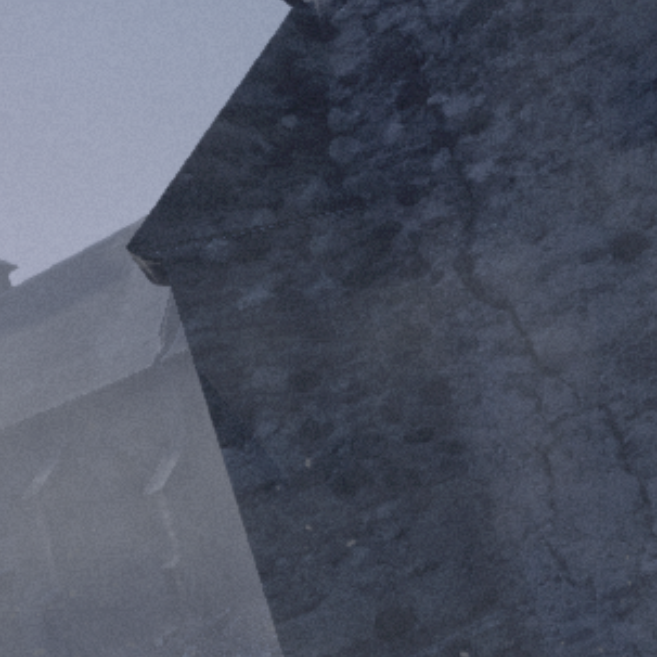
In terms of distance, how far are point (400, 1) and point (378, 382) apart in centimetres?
224

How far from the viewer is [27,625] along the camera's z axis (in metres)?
22.8

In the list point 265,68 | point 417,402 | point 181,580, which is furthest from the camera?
point 181,580

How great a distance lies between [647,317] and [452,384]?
1153mm

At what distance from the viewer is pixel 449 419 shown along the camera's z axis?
3919 mm

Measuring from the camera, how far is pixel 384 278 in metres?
4.09

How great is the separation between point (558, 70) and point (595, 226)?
88 cm

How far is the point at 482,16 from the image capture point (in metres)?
3.82

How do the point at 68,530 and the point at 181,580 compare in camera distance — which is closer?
the point at 181,580

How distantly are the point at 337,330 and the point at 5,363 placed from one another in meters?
24.2

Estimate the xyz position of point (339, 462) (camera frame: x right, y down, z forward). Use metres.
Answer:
(0.09, 0.73, 3.86)

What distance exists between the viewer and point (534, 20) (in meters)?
3.66

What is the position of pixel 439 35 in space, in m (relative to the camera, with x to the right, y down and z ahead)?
(0.66, -1.69, 3.95)

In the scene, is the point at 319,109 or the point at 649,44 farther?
the point at 319,109

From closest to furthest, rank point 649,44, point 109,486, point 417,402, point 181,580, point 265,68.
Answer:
point 649,44 < point 417,402 < point 265,68 < point 181,580 < point 109,486

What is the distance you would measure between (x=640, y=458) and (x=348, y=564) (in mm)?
1650

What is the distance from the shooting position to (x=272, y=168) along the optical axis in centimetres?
417

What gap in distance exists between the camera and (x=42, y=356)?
24.4 meters

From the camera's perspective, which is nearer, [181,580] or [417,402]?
[417,402]

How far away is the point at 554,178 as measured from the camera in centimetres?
360

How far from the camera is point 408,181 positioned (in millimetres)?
4050

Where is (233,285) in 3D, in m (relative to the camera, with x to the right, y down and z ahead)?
(-0.49, -0.24, 4.04)

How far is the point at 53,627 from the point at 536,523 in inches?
772
